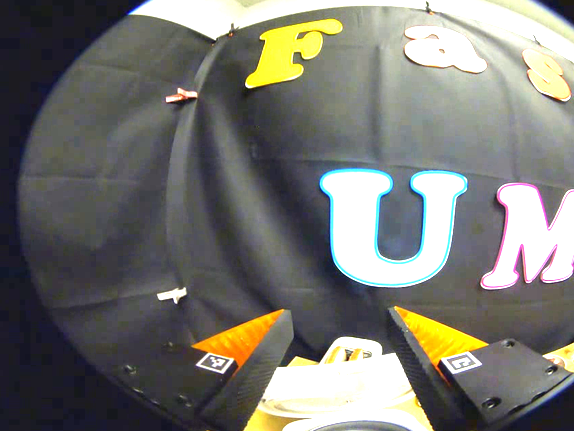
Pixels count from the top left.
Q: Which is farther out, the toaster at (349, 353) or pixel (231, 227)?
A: Pixel (231, 227) is further.
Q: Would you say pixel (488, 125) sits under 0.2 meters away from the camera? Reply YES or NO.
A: NO
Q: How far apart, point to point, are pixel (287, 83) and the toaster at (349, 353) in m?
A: Somewhere around 0.830 meters.
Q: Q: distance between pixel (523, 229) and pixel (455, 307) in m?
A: About 0.276 meters apart.
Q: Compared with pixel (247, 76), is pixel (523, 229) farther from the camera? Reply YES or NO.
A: NO
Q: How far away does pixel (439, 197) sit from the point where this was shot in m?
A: Roughly 0.378 meters from the viewpoint.
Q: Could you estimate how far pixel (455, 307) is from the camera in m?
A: Approximately 0.361 meters.
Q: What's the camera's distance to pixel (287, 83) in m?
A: 0.516 meters or so.
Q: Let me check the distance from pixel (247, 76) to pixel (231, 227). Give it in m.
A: About 0.542 meters apart.
